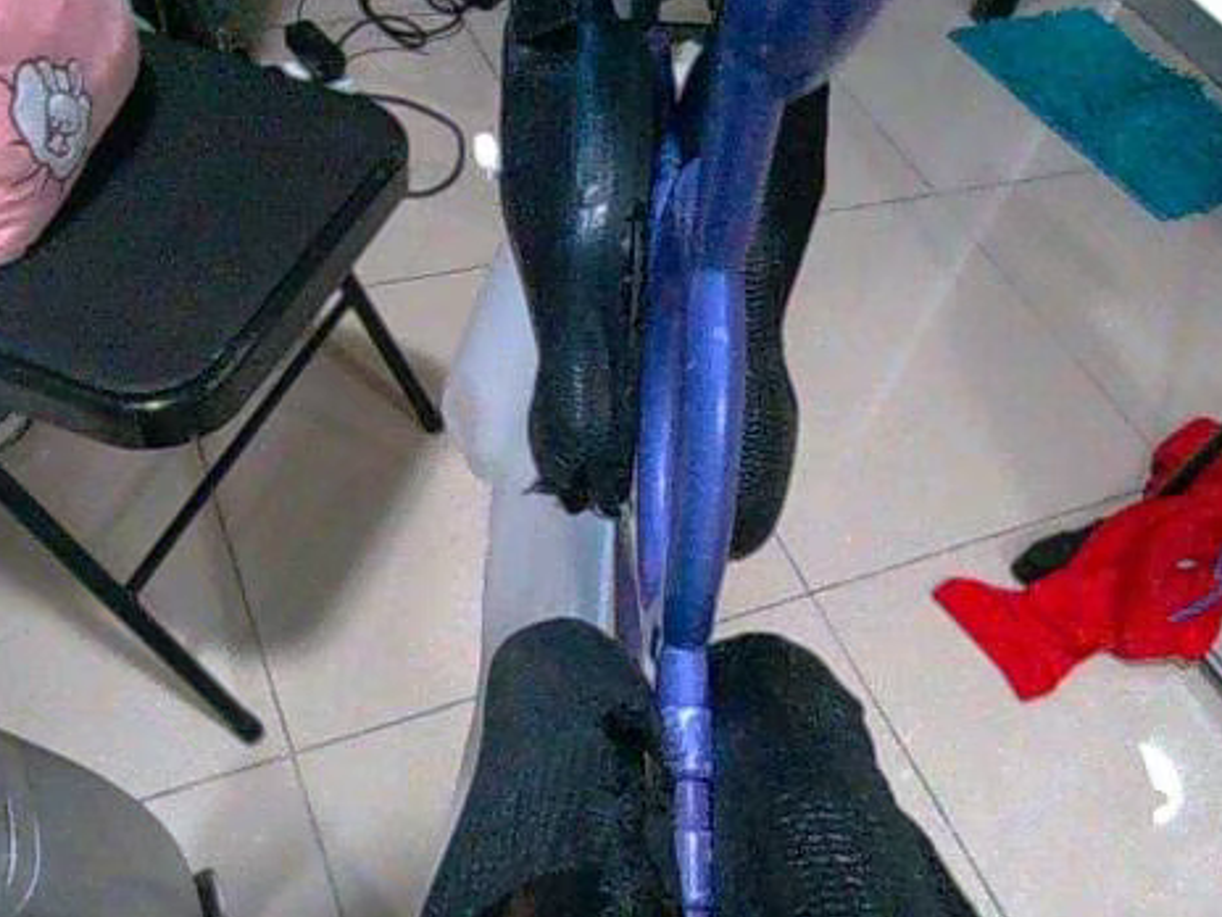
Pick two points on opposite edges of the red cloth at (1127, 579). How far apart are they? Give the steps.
True size ≈ 14.6 cm
Endpoints: (1101, 525), (1165, 657)
Apparent size = √((1165 - 1101)² + (657 - 525)²) = 147 px
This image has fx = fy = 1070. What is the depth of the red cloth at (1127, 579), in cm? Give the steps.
Depth = focal length × true size / apparent size = 1070 × 14.6 / 147 = 106.3 cm
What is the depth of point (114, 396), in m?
0.674
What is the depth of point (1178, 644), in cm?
105.3
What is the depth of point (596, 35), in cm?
11.9
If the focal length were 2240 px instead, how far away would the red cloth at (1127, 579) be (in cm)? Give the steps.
Depth = focal length × true size / apparent size = 2240 × 14.6 / 147 = 222.5 cm
